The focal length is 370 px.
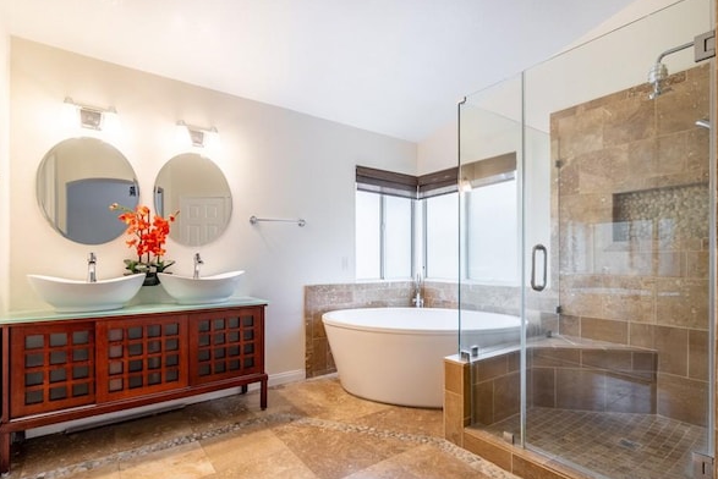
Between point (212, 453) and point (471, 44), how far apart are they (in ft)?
10.4

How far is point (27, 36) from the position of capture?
2164 millimetres

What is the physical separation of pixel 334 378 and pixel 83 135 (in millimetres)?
2607

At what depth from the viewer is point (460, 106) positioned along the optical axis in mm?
2711

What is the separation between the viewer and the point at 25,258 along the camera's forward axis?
7.11 feet

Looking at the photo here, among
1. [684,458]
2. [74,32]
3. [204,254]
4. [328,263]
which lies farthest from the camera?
[328,263]

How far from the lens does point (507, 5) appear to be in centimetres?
247

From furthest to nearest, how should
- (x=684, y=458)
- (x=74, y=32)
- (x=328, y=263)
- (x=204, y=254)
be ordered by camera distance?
(x=328, y=263) > (x=204, y=254) > (x=74, y=32) > (x=684, y=458)

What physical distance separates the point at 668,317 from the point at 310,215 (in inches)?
107

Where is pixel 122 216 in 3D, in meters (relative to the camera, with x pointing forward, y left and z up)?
(2.43, 1.55, 0.15)

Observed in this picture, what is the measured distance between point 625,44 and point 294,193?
8.46 ft

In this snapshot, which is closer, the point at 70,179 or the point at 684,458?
the point at 684,458

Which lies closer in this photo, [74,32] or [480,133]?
[74,32]

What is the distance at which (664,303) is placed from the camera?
2467 mm

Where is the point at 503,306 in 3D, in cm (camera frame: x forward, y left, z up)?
(267, -103, -48)

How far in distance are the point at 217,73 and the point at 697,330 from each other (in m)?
3.58

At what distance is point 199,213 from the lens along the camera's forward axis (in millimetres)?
2776

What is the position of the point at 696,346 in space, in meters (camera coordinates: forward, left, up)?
(2.28, -2.07, -0.66)

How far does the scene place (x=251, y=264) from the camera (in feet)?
9.83

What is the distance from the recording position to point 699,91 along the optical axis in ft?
7.36

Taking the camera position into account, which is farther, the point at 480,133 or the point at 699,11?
the point at 480,133

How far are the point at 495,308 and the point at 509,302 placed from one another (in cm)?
11

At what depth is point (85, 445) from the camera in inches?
82.6
